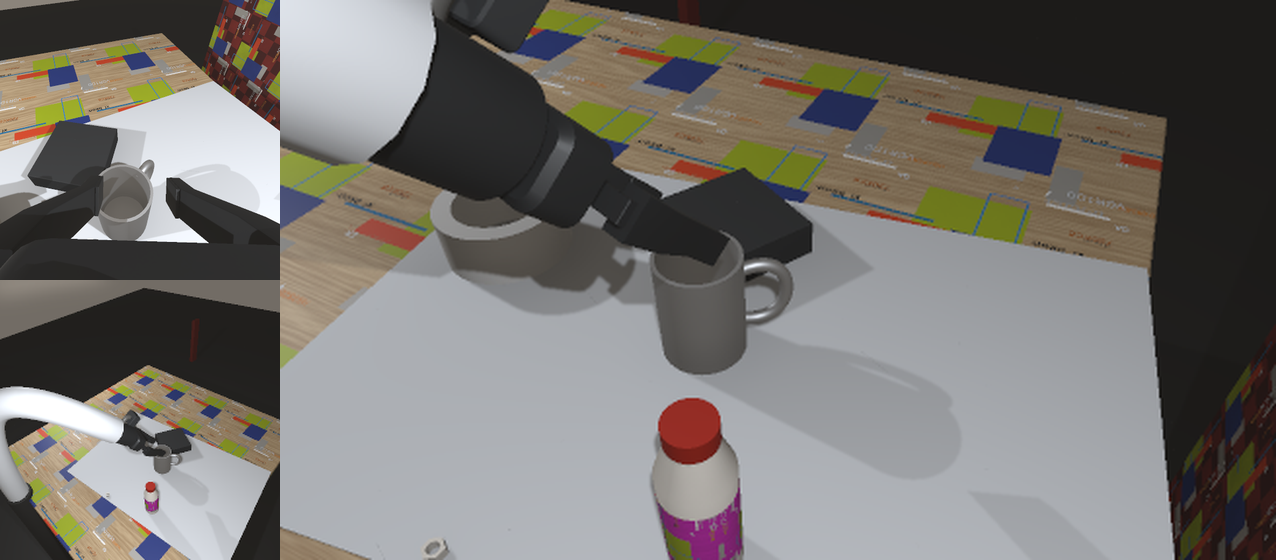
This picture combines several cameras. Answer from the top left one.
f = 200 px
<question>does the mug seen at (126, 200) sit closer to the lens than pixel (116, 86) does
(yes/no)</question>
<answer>Yes</answer>
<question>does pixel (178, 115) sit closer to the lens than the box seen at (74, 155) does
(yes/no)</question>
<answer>No</answer>
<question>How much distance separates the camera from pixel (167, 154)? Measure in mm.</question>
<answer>349</answer>
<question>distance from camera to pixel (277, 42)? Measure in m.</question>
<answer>0.557</answer>
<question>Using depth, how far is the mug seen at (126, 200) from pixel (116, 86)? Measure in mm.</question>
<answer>284</answer>
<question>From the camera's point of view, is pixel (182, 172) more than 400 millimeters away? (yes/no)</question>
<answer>No</answer>
